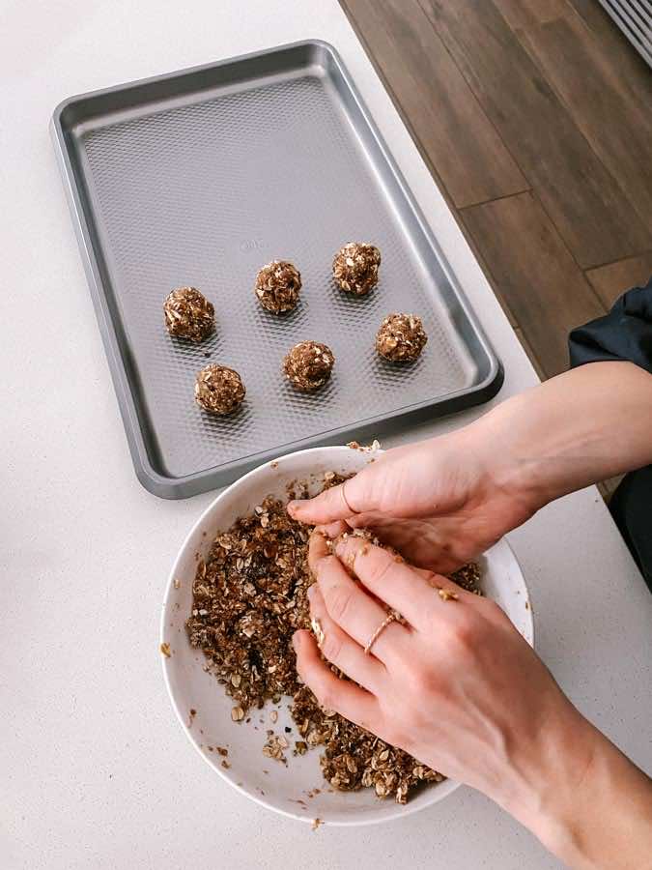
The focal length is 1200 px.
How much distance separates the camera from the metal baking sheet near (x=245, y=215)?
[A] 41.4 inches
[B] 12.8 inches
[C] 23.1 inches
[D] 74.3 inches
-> [A]
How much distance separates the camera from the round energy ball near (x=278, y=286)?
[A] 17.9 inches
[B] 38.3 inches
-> [B]
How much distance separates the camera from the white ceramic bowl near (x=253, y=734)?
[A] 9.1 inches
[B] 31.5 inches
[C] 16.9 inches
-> [B]
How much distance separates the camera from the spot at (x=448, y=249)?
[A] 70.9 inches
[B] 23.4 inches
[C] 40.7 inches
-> [C]
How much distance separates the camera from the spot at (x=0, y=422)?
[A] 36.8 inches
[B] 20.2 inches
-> [A]
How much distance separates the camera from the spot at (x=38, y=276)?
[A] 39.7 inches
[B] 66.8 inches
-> [A]
